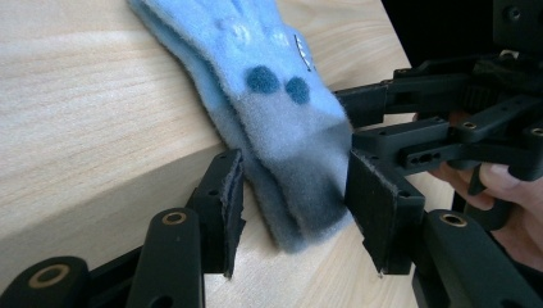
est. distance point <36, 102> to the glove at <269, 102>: 0.072 meters
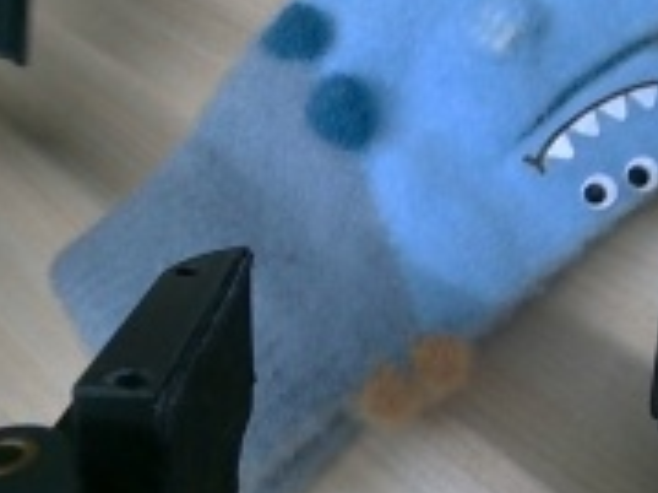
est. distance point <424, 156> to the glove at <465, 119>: 0.009 meters
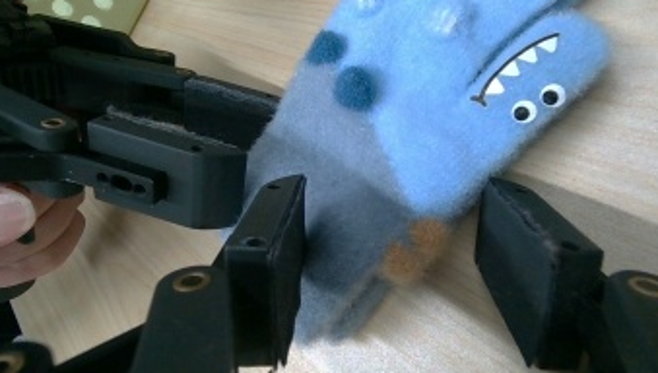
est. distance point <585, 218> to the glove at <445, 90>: 0.046 meters
